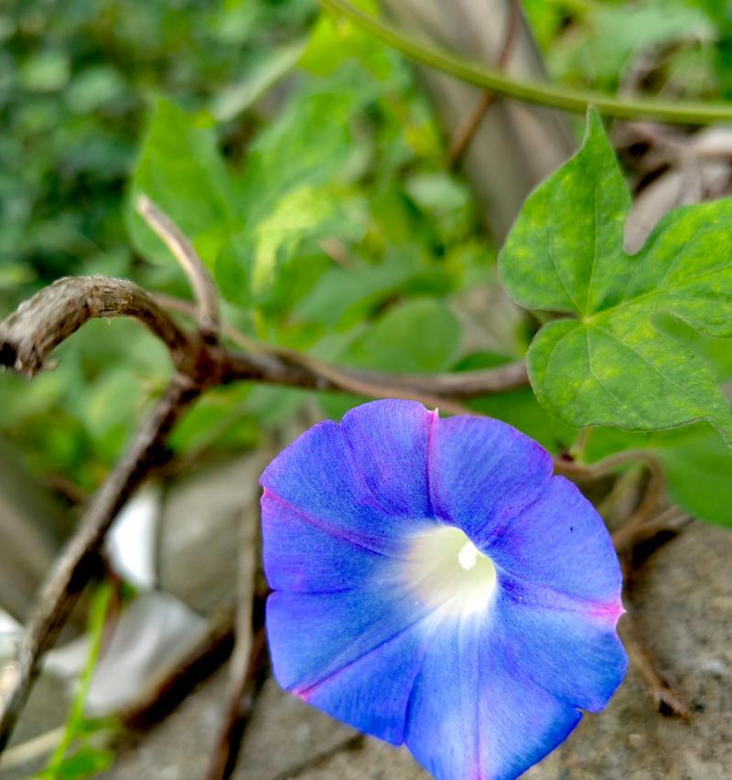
Tell me the distance from the viewpoint to the green leaf seen at <183, 183>.
A) 782 mm
B) 475 mm
C) 288 mm
C
closest to cam between the spot at pixel <693, 548> and the spot at pixel <405, 359>?
A) the spot at pixel <693, 548>
B) the spot at pixel <405, 359>
A
Find the distance between the spot at pixel <84, 633> and the camera.
A) 306 mm
B) 74 mm
C) 151 mm
A
distance from camera to the spot at pixel <313, 210>?
A) 272 mm
B) 132 mm
A
